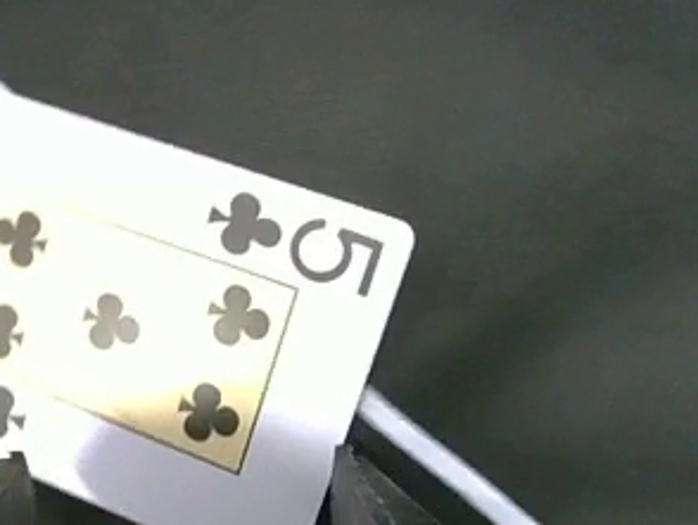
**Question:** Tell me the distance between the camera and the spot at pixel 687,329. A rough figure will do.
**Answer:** 5 in

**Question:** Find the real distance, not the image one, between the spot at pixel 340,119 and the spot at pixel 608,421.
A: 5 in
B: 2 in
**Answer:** B

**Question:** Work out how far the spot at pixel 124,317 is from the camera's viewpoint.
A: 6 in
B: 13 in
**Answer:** A

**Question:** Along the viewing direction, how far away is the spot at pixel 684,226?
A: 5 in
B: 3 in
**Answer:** A

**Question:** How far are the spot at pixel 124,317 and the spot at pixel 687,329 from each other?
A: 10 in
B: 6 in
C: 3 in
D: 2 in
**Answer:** C

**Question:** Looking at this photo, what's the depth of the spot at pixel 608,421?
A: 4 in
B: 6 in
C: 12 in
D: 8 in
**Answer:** B

